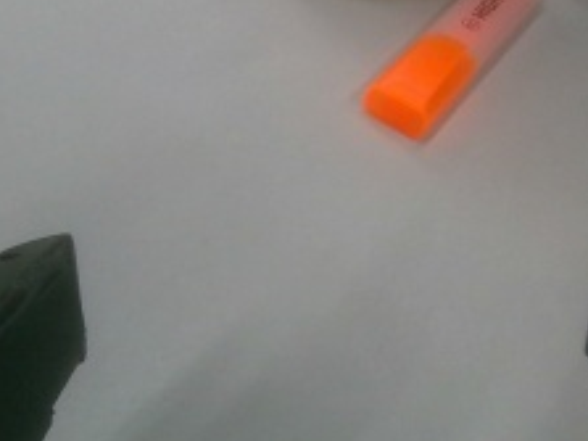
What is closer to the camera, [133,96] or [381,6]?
[133,96]

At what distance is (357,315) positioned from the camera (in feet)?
0.492

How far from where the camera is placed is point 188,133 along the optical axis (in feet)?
0.596

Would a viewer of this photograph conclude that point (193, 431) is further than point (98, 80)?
No

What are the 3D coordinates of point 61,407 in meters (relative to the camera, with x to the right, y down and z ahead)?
(-0.052, 0.042, 0.126)

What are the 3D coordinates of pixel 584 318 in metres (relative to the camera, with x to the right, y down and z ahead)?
(0.080, 0.027, 0.159)

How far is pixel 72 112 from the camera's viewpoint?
0.180 meters

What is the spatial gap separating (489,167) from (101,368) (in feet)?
0.440

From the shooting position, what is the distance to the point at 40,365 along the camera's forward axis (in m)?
0.076

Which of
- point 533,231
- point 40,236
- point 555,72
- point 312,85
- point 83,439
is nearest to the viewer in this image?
point 83,439

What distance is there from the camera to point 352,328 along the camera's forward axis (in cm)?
14.8

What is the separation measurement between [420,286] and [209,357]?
0.061 meters

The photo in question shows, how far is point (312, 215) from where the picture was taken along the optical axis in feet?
0.551

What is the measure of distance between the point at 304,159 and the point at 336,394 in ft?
0.248

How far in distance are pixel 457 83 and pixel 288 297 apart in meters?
0.101

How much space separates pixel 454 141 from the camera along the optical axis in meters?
0.195

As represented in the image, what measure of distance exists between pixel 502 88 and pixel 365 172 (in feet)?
0.244

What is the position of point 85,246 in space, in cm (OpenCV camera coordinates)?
(-5.6, 0.7, 15.2)

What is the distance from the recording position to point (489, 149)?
0.195m

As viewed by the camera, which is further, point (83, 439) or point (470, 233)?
point (470, 233)

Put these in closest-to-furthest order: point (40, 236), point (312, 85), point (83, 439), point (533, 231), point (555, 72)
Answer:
point (83, 439)
point (40, 236)
point (533, 231)
point (312, 85)
point (555, 72)

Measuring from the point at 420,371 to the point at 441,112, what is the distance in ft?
0.299

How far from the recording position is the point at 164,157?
0.174m
